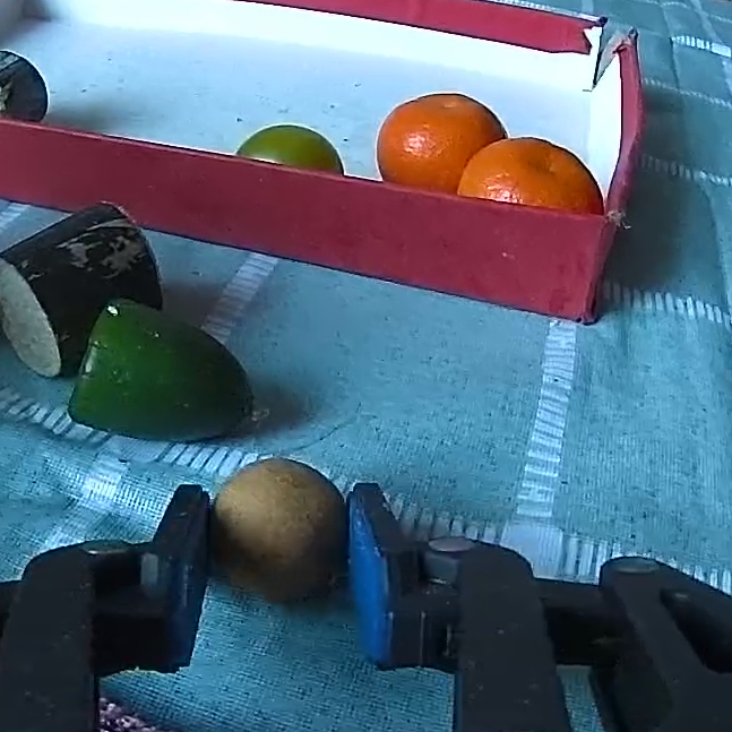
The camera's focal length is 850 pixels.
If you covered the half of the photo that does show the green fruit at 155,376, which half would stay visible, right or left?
right
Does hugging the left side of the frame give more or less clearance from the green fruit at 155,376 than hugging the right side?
less
